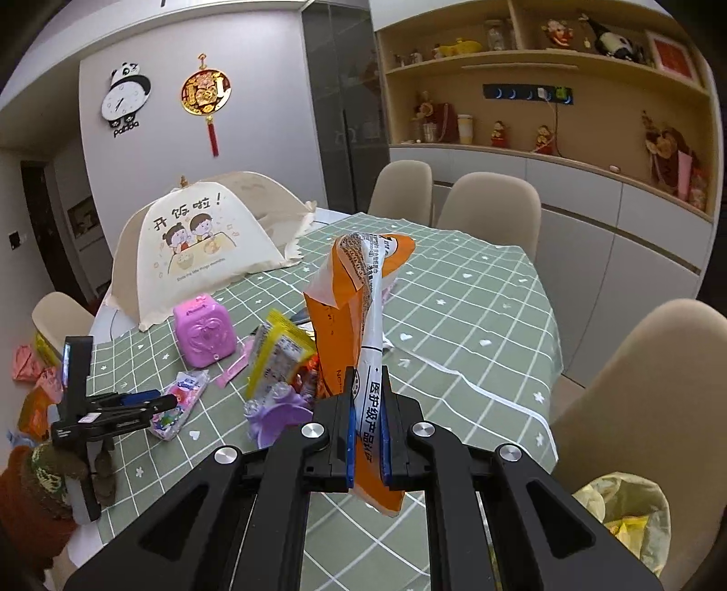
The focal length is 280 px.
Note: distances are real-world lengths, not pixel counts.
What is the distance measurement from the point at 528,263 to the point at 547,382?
12.71 inches

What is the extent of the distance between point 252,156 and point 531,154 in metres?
1.823

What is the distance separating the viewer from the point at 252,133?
1673 millimetres

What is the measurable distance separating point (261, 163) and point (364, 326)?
85.41 inches

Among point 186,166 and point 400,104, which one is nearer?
point 400,104

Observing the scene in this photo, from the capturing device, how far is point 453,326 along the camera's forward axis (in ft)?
1.242

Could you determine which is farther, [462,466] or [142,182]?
[142,182]

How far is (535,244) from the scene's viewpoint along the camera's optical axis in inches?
28.94

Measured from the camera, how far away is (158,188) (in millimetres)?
1445

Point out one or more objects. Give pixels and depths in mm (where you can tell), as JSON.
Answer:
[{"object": "yellow bag", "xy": [627, 514]}, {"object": "chair", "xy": [645, 387]}, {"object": "pack", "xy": [180, 400], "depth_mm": 290}]

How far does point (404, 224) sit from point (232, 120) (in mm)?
1725

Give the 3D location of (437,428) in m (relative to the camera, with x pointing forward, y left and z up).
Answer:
(0.077, -0.022, -0.037)

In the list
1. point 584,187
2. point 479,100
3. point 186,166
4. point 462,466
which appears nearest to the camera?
point 462,466

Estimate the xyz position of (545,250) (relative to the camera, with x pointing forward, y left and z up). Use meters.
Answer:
(0.976, -0.757, 0.229)

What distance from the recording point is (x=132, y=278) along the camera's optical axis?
61.3 centimetres

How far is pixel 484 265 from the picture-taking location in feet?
1.697

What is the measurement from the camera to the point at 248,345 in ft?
1.279

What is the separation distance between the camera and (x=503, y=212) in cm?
81.2
